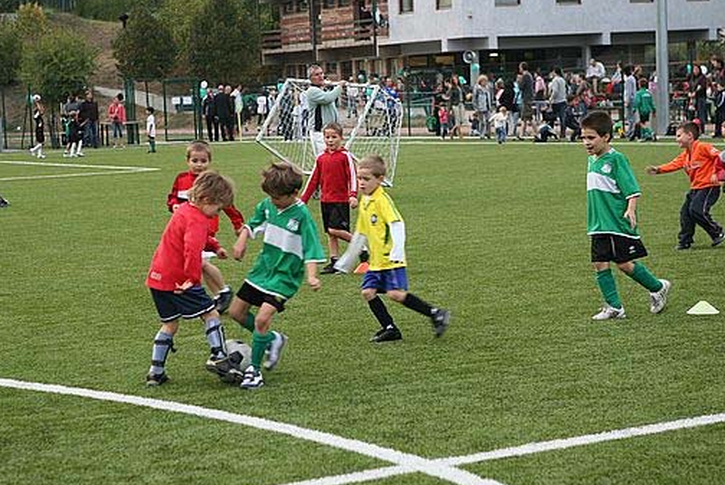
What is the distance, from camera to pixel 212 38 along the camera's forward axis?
72.4m

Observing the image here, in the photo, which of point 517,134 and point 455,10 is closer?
point 517,134

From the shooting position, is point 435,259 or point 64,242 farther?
point 64,242

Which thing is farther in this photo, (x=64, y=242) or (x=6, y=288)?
(x=64, y=242)

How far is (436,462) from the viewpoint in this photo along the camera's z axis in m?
6.46

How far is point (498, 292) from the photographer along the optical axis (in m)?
11.9

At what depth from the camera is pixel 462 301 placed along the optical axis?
11.5m

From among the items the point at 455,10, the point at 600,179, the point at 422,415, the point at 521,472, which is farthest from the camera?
the point at 455,10

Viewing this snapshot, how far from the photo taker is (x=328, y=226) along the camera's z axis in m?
14.0

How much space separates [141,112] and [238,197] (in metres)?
50.5

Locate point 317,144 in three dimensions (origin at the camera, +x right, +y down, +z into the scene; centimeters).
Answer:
(-62, -133, 1828)

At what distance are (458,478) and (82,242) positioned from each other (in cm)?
1179

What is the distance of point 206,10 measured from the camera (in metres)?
73.0

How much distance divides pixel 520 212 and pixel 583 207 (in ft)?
3.11

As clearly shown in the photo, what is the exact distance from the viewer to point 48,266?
48.6 feet

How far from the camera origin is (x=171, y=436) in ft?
23.4

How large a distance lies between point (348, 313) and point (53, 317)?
2.52 meters

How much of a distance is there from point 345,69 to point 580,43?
1521 cm

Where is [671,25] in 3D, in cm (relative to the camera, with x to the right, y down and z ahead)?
(1474, -1038, 6447)

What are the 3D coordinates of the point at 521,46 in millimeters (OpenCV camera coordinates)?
(7493, -9225, 63465)

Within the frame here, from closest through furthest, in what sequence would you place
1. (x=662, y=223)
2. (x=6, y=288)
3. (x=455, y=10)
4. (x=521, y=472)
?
(x=521, y=472) < (x=6, y=288) < (x=662, y=223) < (x=455, y=10)

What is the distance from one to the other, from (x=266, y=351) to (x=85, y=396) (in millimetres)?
1228

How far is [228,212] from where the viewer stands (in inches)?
380
